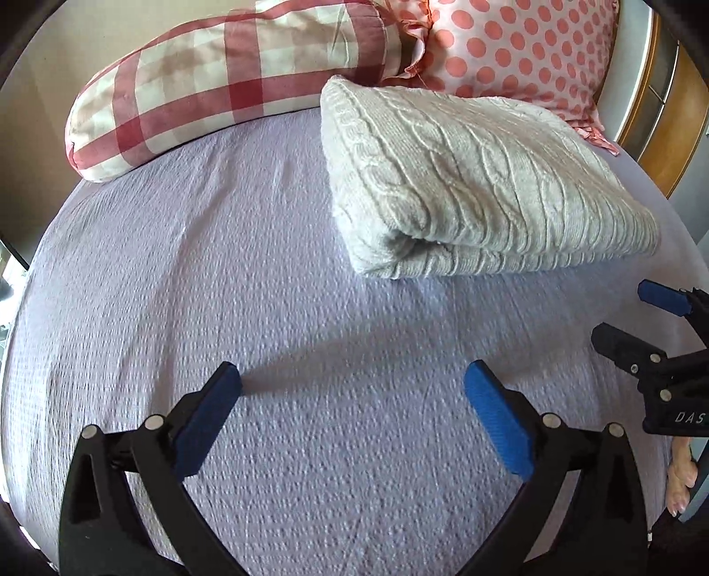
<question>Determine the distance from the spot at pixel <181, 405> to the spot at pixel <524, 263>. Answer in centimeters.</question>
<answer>17.3 cm</answer>
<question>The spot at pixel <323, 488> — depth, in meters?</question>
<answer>0.091 m</answer>
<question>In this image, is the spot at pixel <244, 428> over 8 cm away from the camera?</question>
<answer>yes</answer>
